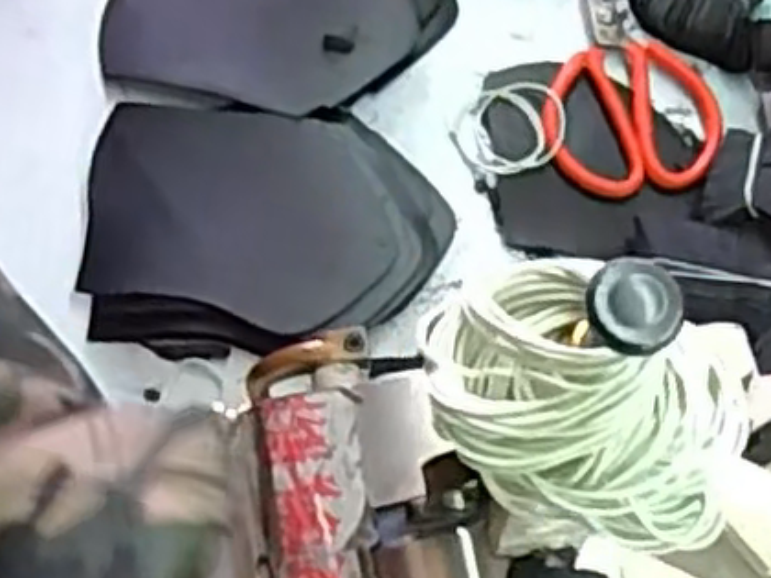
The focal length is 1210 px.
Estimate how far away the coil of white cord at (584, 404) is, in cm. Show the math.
Edges: (429, 402), (744, 402)
True size ~ 8.1 cm
Apparent size = 744 - 429 = 315 px
Depth = focal length * true size / apparent size = 1210 * 8.1 / 315 = 31.1 cm
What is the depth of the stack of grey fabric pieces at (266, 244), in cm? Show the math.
Edges: (88, 209), (454, 235)
True size ~ 20.3 cm
Apparent size = sqrt((454 - 88)**2 + (235 - 209)**2) = 367 px
Depth = focal length * true size / apparent size = 1210 * 20.3 / 367 = 66.9 cm
